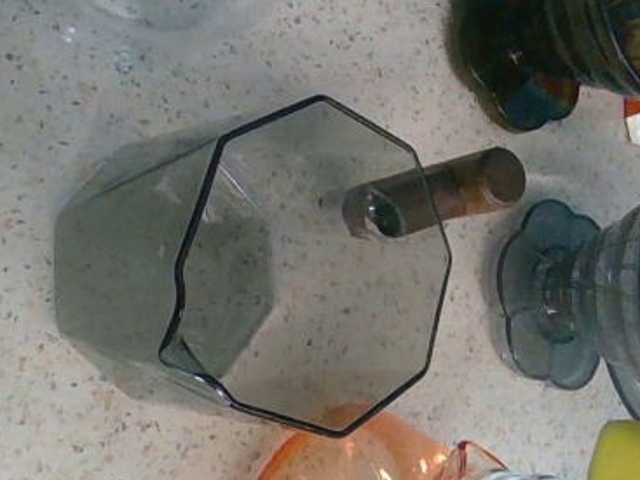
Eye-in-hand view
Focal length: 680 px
1. What is the Euclidean distance between the spot at (40, 205) and the grey cup at pixel (279, 267)?
[A] 19.1 centimetres
[B] 35.9 centimetres
[C] 10.2 centimetres
[C] 10.2 centimetres
2. Along the viewing direction, how far away is the grey cup at pixel (279, 267)?
[A] 10.3 centimetres
[B] 16.1 centimetres
[B] 16.1 centimetres
3. camera to the spot at (44, 325) distance pls
[A] 44.6 centimetres
[B] 21.7 centimetres
[B] 21.7 centimetres
4. Depth estimate for the spot at (274, 89), please.
[A] 27.6 centimetres
[B] 55.1 centimetres
[C] 13.9 centimetres
[A] 27.6 centimetres
